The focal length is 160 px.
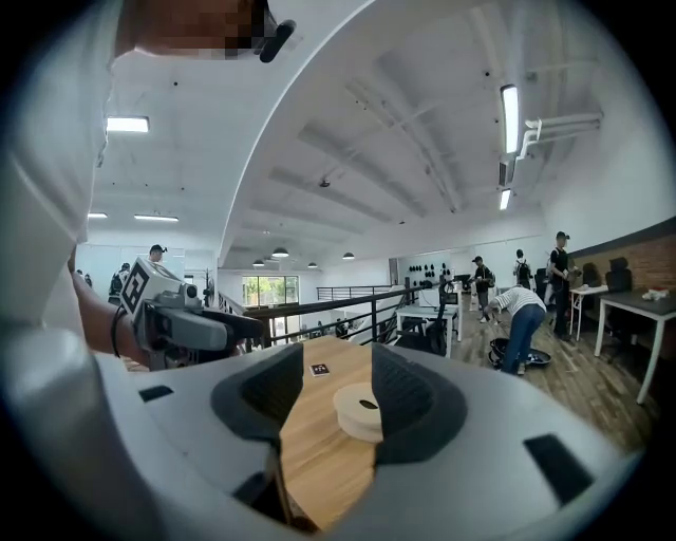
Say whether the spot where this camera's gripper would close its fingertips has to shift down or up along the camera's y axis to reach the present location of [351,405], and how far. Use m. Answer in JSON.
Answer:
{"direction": "down", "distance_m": 0.347}

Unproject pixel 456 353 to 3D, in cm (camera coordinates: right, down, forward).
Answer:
(185.1, 132.3, 193.4)

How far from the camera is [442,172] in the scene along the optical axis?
2860 millimetres

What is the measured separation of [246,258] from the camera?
6.283 metres

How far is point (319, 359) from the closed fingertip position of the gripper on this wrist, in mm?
899

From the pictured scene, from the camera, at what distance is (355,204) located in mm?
4840

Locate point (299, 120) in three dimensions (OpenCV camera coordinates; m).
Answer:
(-0.224, -0.885, 0.744)

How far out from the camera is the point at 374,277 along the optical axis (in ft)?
21.077

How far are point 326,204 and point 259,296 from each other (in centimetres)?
454.8

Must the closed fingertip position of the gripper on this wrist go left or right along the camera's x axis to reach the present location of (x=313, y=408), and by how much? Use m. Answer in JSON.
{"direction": "left", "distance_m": 0.076}

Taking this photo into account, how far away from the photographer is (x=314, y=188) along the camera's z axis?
3.913 meters

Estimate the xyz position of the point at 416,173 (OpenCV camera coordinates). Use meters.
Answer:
(1.885, -2.215, 3.204)

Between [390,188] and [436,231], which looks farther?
[436,231]

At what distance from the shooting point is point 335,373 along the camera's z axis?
0.694 meters

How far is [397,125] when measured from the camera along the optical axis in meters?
1.732

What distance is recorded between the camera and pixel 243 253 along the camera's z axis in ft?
20.573

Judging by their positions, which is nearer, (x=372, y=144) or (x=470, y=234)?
(x=372, y=144)

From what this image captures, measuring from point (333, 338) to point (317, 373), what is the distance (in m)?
0.544

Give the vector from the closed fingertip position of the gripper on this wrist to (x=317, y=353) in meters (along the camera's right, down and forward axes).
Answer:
(-0.118, 0.501, 0.844)

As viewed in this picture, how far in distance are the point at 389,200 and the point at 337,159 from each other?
8.410 ft

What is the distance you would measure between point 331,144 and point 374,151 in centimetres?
84.8

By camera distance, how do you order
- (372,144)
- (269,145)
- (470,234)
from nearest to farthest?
(269,145) → (372,144) → (470,234)

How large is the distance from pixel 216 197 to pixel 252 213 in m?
1.229

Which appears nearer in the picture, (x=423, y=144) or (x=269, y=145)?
(x=269, y=145)

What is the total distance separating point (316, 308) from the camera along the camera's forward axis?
1446 mm

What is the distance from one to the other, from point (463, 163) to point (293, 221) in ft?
16.800

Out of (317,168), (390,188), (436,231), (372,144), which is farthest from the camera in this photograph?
(436,231)
